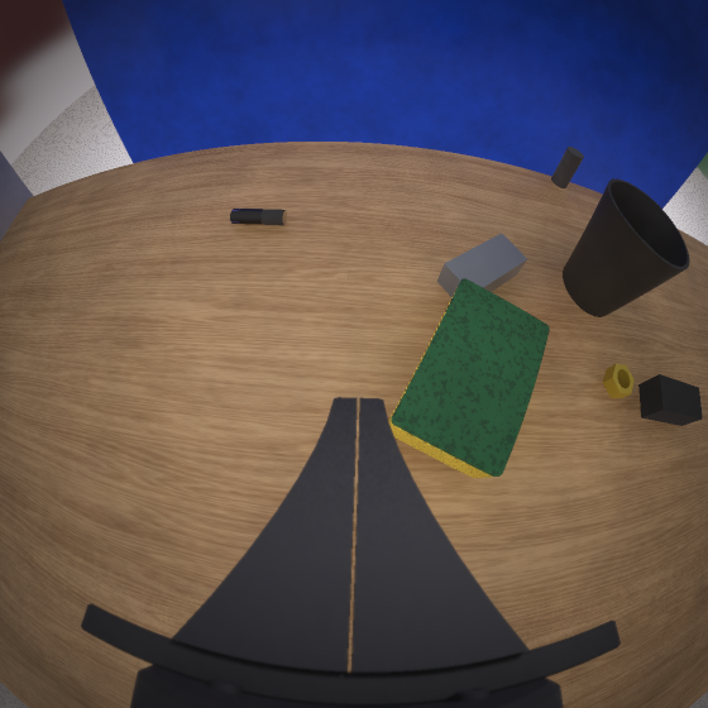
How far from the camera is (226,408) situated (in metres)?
0.204

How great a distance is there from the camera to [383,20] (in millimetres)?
351

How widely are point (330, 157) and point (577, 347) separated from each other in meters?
0.309

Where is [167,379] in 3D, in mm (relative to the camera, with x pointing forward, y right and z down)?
(210, -137, 19)

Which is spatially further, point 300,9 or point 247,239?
point 300,9

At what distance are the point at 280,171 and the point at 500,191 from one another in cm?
23.7

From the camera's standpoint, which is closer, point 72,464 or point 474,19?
point 72,464

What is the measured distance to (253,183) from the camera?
11.41 inches

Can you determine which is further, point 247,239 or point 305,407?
point 247,239

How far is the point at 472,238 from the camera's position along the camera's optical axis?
265 millimetres

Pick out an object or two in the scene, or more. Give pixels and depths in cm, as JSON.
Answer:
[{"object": "cylinder", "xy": [567, 167], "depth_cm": 28.3}, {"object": "nut", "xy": [623, 379], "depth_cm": 20.9}, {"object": "cup", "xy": [621, 253], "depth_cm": 16.9}, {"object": "sponge", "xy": [473, 383], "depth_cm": 17.4}, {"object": "battery", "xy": [258, 216], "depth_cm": 25.4}, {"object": "block", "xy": [483, 266], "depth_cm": 22.5}]

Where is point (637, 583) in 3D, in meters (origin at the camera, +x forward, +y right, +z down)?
(0.146, 0.240, 0.194)

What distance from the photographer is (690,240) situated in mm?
311

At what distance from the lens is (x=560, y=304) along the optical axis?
0.794ft

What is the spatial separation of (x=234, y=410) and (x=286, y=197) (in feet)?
0.664

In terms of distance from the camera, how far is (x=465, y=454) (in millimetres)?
159

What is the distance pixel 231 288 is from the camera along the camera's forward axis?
0.786 ft
